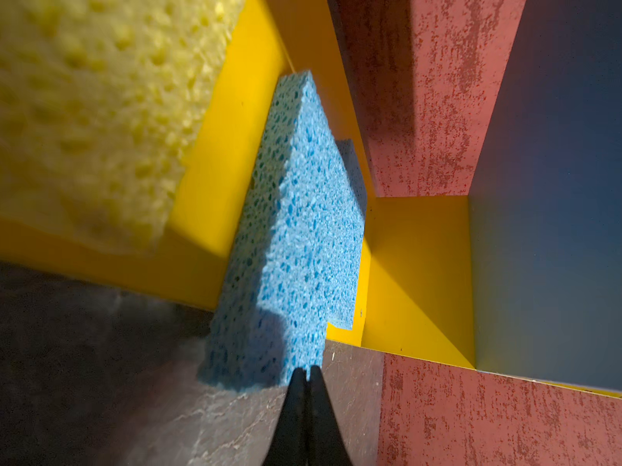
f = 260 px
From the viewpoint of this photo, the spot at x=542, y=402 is 57.0 centimeters away.
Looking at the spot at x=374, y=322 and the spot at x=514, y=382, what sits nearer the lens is the spot at x=374, y=322.
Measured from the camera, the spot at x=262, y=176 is 10.2 centimeters away.
